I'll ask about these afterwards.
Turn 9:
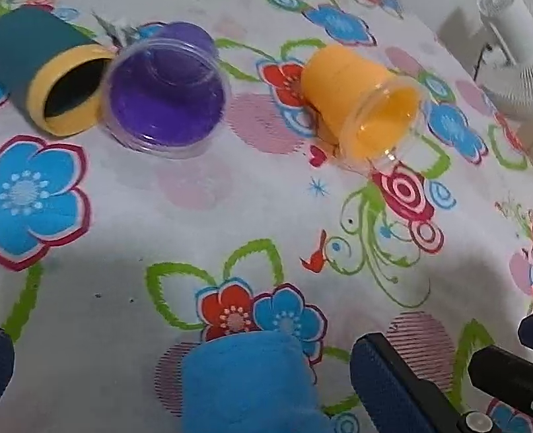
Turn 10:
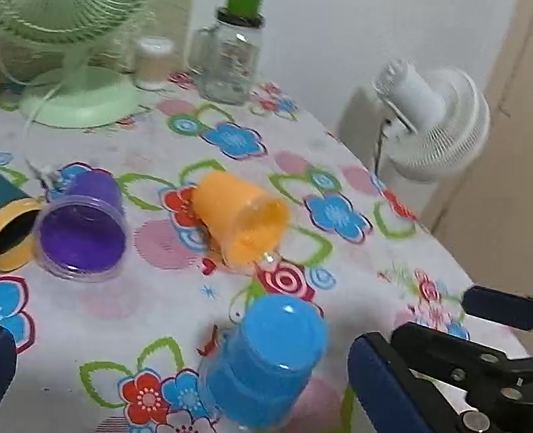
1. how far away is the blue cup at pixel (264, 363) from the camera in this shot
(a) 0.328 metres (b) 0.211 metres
(b)
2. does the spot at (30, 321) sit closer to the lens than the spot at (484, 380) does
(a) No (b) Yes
(a)
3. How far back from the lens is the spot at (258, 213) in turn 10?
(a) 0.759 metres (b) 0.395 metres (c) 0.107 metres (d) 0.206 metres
(b)
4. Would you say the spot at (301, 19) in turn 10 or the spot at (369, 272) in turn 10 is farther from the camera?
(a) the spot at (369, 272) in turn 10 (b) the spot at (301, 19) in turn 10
(b)
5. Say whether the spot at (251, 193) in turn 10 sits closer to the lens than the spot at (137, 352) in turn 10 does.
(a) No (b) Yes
(a)
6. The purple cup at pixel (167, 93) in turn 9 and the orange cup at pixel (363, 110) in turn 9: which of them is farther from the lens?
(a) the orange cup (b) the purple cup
(b)
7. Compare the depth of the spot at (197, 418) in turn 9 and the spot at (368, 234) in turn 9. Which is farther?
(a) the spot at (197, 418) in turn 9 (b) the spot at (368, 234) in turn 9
(b)
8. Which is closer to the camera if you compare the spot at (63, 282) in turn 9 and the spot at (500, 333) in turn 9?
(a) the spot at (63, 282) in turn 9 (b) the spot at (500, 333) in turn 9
(a)
